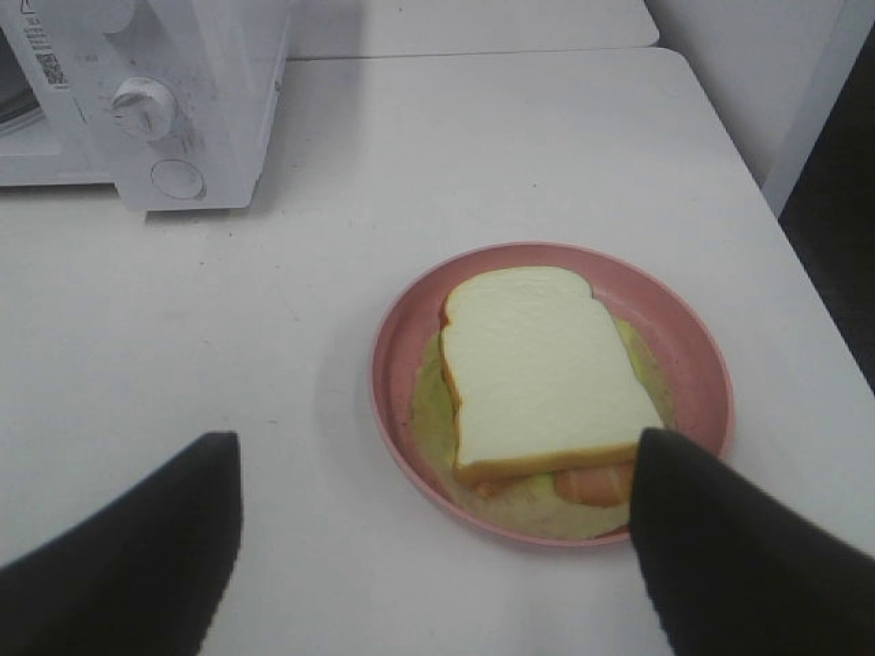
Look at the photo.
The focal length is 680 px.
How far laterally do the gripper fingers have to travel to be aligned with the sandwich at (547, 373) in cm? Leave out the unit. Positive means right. +6.5
